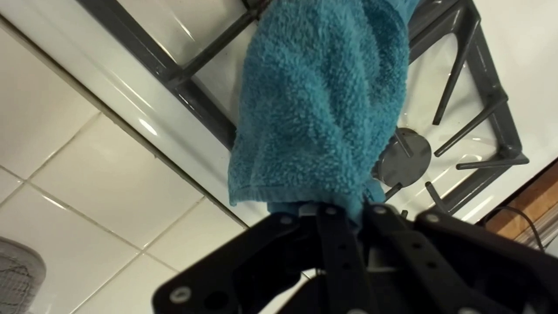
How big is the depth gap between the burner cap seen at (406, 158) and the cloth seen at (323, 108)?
It's 21.9 centimetres deeper.
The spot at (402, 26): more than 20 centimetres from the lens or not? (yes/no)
no
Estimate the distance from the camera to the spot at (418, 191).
40.4 centimetres or so.
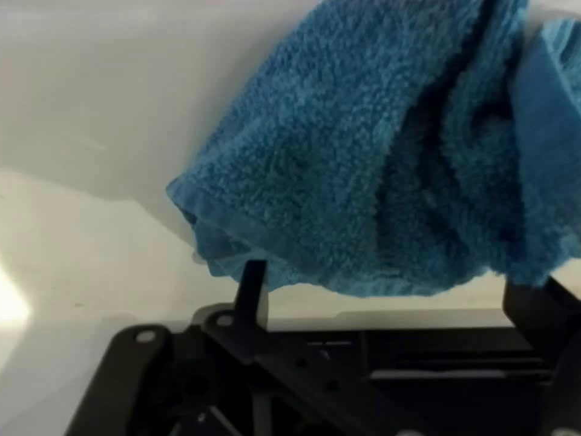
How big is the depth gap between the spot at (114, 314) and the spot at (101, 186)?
It's 5.1 centimetres deeper.
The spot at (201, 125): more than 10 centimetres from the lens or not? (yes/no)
yes
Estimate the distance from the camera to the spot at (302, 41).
14.2 centimetres or so.
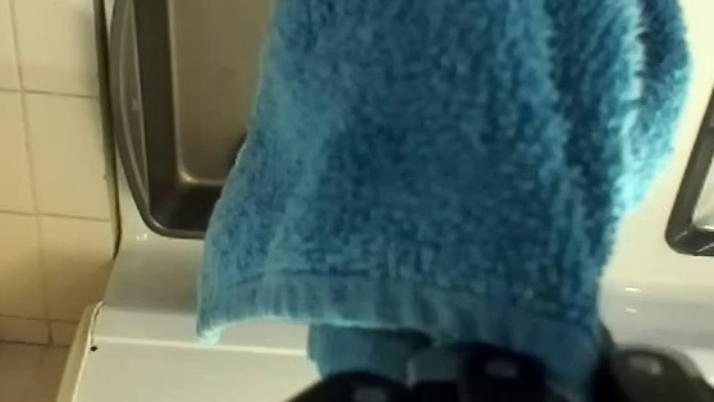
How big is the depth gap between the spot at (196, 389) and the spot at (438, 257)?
It's 51.6 centimetres deeper.
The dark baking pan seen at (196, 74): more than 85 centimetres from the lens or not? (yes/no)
no
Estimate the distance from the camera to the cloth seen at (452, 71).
13.8 centimetres or so.
